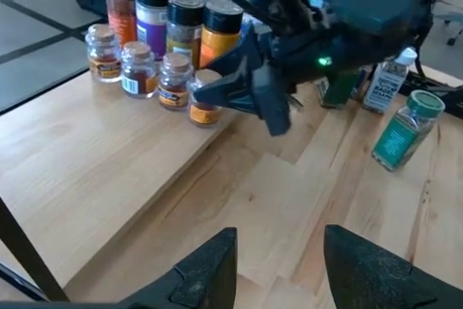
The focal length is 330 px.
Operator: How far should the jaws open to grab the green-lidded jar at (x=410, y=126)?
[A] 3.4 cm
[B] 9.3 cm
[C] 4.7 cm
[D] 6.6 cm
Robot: C
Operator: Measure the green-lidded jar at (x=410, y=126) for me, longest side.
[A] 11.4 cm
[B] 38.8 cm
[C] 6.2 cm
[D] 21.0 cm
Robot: A
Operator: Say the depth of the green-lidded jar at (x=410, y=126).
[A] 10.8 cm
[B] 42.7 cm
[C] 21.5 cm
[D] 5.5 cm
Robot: B
